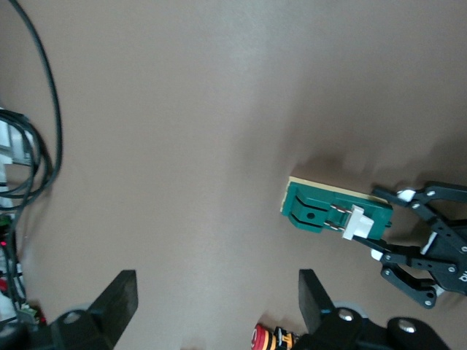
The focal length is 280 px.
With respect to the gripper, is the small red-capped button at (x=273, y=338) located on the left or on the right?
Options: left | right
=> right
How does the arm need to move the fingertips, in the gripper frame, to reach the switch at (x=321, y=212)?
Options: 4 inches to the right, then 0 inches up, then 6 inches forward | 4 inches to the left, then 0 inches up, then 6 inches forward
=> 4 inches to the right, then 0 inches up, then 6 inches forward
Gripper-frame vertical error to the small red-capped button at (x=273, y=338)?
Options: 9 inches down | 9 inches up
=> 9 inches down
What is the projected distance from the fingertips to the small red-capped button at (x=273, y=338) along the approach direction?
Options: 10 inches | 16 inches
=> 10 inches
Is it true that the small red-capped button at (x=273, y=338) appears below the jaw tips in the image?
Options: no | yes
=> yes
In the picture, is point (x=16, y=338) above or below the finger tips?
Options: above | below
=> below
